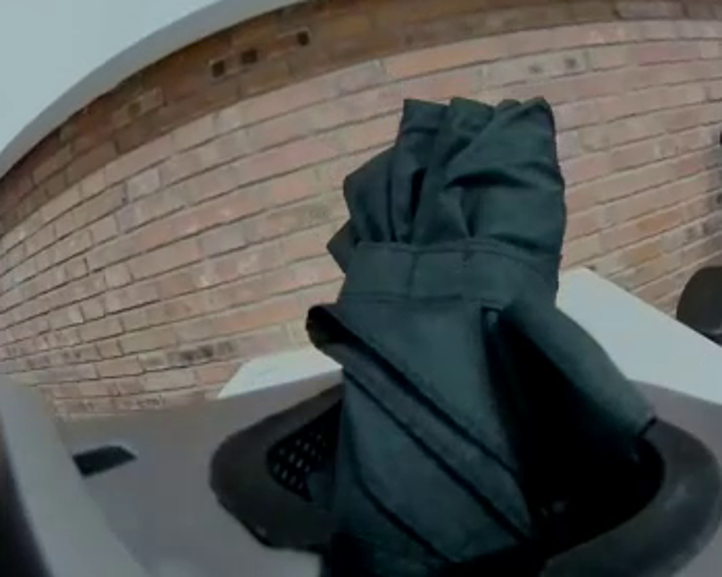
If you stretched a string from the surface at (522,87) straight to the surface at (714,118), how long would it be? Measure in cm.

Roughly 54.3 cm in a straight line.

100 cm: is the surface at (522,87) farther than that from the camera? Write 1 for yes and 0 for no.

0

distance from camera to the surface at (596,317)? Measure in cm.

It's about 39.4 cm away.

